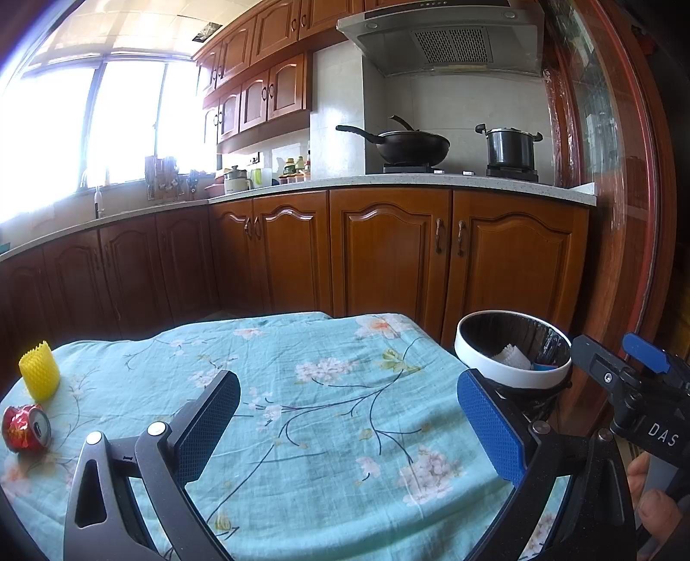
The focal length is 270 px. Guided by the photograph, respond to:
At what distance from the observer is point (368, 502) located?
14.6 cm

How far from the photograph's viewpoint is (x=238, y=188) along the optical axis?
1622mm

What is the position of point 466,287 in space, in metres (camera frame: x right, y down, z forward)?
(0.373, -0.025, 0.816)

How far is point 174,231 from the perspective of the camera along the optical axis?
128.2 cm

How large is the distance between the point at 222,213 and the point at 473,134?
1449 mm

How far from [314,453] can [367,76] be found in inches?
63.56

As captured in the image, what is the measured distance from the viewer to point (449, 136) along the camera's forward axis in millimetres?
1261

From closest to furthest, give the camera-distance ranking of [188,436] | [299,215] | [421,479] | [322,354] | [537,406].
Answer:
1. [188,436]
2. [421,479]
3. [537,406]
4. [322,354]
5. [299,215]

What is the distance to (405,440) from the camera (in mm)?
204

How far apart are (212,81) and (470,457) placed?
2.608 m

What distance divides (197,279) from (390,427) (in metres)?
1.563

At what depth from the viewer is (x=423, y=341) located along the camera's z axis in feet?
1.210

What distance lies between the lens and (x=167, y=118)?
1.558m

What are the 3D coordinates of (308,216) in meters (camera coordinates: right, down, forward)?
(-0.159, -0.309, 1.036)

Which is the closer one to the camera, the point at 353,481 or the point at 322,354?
the point at 353,481

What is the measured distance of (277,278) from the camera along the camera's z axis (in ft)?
4.013

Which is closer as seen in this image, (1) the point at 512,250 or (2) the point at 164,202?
(1) the point at 512,250
